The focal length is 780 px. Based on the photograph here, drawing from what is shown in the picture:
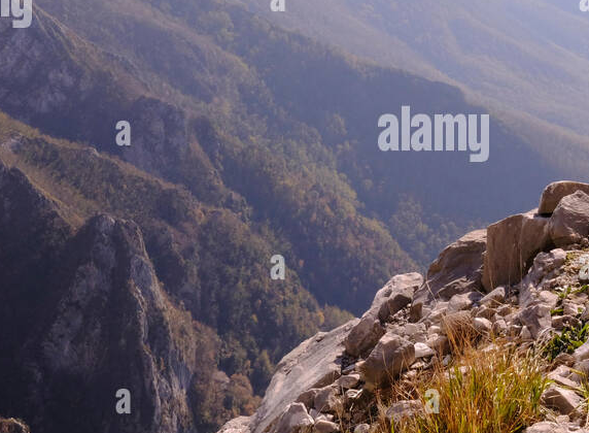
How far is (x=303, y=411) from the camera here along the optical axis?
294 inches

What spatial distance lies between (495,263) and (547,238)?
26.8 inches

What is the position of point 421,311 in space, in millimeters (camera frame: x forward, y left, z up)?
(9278, -1529, -1143)

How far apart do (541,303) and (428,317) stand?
5.89 feet

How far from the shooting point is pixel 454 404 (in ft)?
14.9

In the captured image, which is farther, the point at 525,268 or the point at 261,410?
the point at 261,410

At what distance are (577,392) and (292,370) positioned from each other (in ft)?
22.4

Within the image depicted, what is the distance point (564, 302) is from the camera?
22.4 ft

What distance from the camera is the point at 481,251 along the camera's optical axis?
10087 mm

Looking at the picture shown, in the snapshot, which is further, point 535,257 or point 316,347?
point 316,347

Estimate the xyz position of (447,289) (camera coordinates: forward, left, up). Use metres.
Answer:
(9.44, -1.88, -0.90)

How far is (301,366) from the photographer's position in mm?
11258

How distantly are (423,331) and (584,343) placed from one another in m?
2.27

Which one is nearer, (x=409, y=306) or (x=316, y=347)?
(x=409, y=306)

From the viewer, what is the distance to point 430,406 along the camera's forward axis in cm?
477

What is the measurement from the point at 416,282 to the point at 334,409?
4.17 metres

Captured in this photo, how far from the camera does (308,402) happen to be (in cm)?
815

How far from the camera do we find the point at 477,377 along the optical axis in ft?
15.6

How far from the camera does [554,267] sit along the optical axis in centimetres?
769

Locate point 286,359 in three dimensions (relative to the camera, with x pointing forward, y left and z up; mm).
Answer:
(13776, 86, -2448)

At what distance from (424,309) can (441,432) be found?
187 inches
